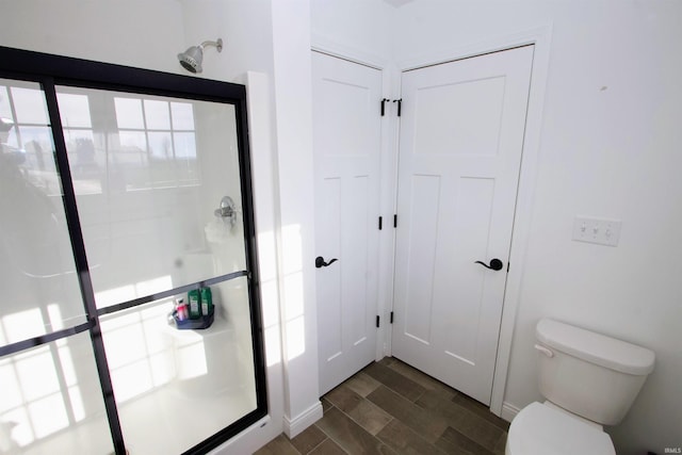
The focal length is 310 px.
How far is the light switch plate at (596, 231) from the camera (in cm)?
142.1
